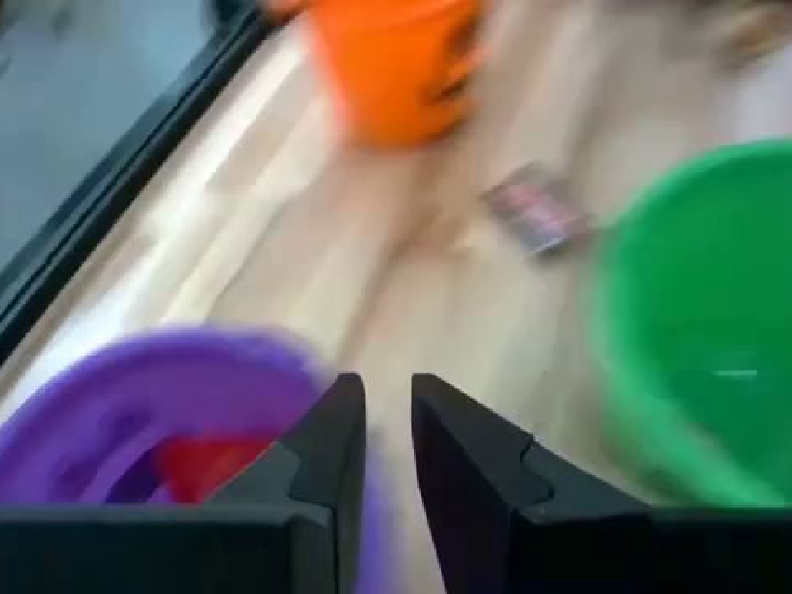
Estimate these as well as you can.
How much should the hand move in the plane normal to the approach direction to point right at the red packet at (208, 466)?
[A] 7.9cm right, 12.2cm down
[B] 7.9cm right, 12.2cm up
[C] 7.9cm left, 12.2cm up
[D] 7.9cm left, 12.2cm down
D
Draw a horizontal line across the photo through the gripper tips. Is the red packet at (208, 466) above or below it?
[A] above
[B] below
B
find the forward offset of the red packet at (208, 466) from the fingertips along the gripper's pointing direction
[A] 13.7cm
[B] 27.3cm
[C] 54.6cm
A
